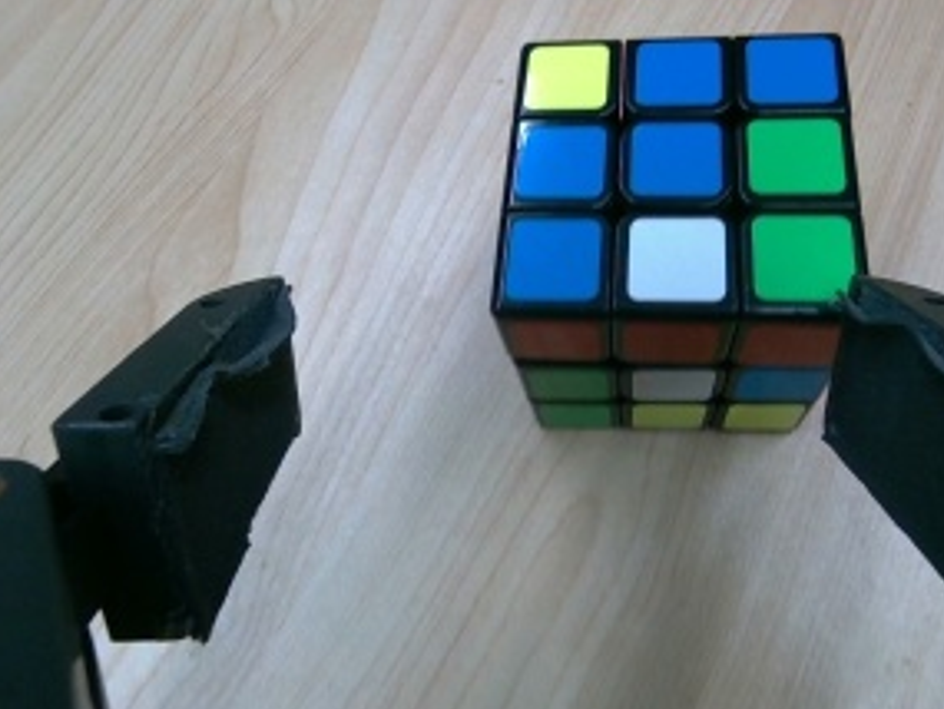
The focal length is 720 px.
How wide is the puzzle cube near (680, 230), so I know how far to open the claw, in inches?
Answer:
Probably around 2.1 in.
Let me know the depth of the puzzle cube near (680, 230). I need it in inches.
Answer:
4.3 in.
